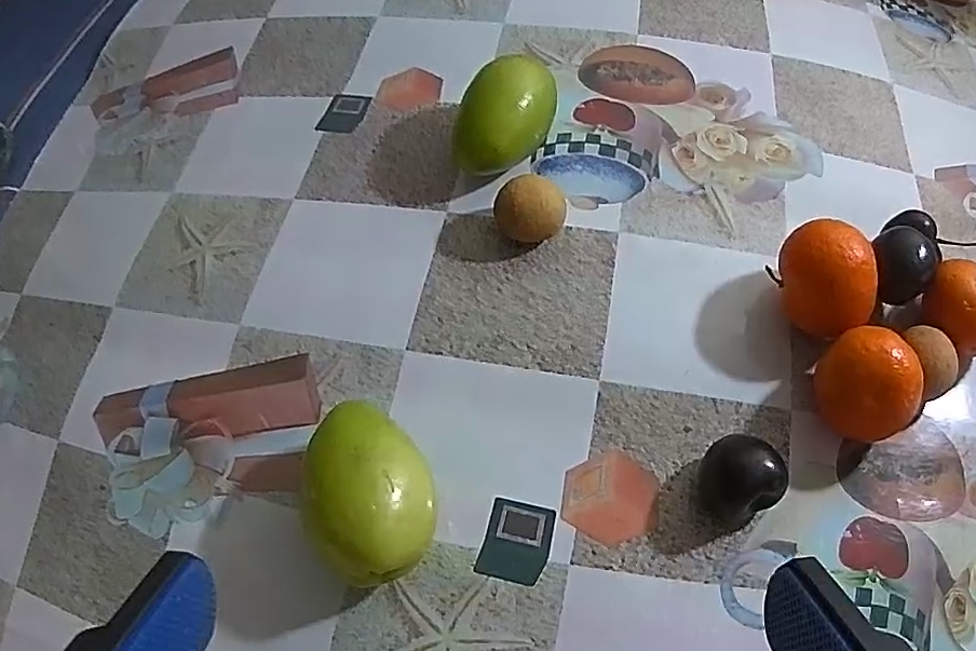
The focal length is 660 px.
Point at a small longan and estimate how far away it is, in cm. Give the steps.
Location: (530, 208)
Opposite edges: (504, 185), (554, 236)
Size in the image = sqrt((554 - 504)**2 + (236 - 185)**2) = 71 px
Physical size ~ 2.5 cm
Distance from the camera = focal length * physical size / size in the image = 660 * 2.5 / 71 = 23.2 cm
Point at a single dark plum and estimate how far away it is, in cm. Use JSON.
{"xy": [741, 480], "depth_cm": 17.7}
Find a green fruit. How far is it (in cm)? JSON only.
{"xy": [368, 491], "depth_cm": 17.1}
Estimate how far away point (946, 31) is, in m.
0.28
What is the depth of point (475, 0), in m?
0.31
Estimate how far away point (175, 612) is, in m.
0.09
